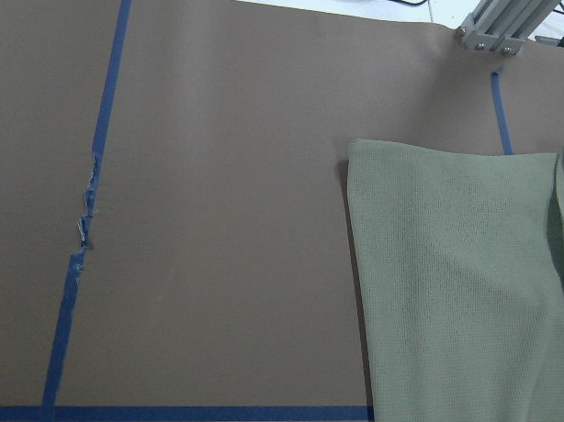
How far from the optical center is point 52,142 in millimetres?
363

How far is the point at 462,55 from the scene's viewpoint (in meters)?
0.481

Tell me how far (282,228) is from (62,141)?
20.1 centimetres

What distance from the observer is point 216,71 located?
16.48 inches

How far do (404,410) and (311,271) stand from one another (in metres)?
0.127

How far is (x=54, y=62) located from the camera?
0.393 metres

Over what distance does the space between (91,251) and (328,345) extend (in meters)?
0.199

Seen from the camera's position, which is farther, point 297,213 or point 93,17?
point 93,17

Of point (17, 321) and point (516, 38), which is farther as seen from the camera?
point (516, 38)

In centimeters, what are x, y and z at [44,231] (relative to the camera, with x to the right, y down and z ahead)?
(-18.5, 1.6, 33.4)

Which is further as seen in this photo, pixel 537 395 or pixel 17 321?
pixel 537 395

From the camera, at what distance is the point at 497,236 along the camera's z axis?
39.9 centimetres

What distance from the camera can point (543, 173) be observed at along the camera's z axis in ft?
1.431

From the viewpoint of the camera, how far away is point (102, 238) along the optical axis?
0.339 metres

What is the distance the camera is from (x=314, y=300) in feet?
1.141

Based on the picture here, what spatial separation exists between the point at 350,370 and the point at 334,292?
0.061 metres

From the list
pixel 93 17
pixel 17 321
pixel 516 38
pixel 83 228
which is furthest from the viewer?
pixel 516 38

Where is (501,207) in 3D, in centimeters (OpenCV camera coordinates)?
(21.2, -0.3, 41.1)

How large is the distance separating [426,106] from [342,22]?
0.133 metres

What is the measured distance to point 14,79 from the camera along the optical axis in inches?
14.96

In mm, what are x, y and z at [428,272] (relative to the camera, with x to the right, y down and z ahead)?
(128, 53, 373)

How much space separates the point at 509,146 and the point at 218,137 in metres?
0.299

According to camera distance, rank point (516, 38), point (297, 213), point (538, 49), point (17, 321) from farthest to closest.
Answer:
point (538, 49)
point (516, 38)
point (297, 213)
point (17, 321)
